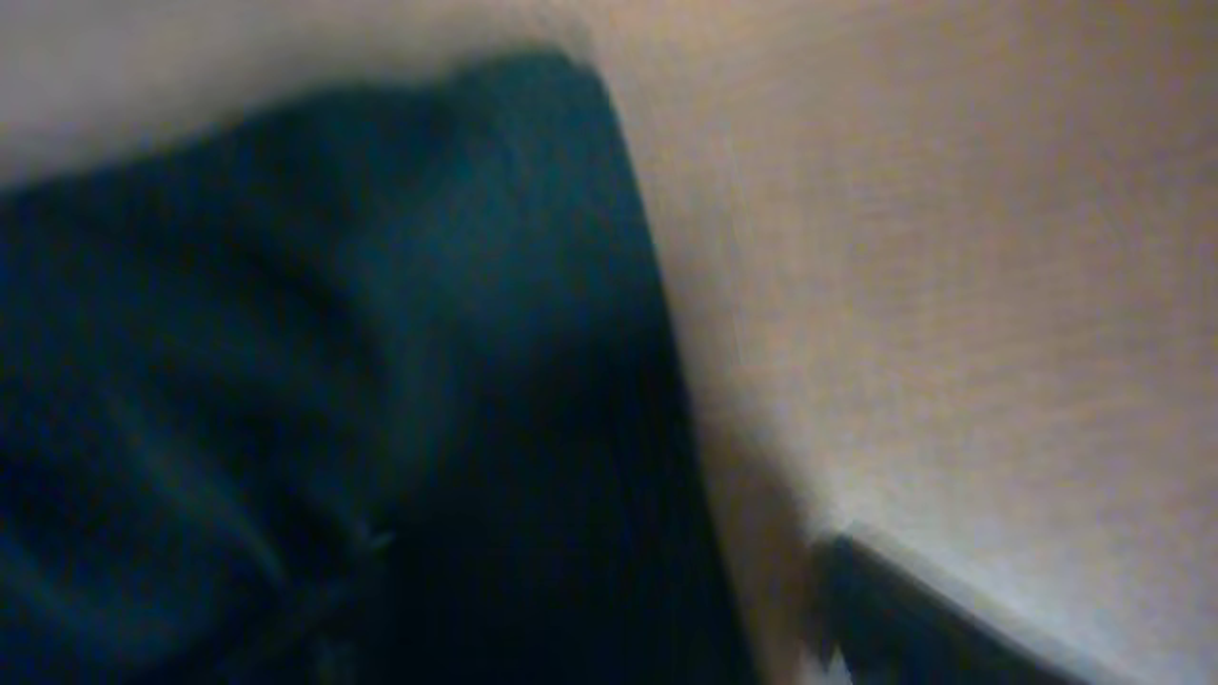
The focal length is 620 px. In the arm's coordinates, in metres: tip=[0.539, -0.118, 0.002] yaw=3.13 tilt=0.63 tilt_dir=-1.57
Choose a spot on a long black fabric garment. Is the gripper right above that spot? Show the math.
Long black fabric garment: at (353, 484)
Where the gripper would land: (602, 563)
Offset right in the picture ≈ -0.040 m
Offset up in the picture ≈ 0.013 m
Picture right, in the arm's axes = (cos(yaw), sin(yaw)) = (cos(3.13), sin(3.13)) = (-1.000, 0.012)
Picture up, in the arm's axes = (-sin(yaw), cos(yaw)) = (-0.012, -1.000)
Move = offset right × picture right + offset up × picture up = -0.040 × (-1.000, 0.012) + 0.013 × (-0.012, -1.000) = (0.040, -0.013) m
Target = tip + move = (0.539, -0.118) + (0.040, -0.013) = (0.579, -0.131) m
Distance to move = √(0.040² + (-0.013)²) = 0.042 m
Lined up (within 0.02 m)? 0.042 ≥ 0.02, so no
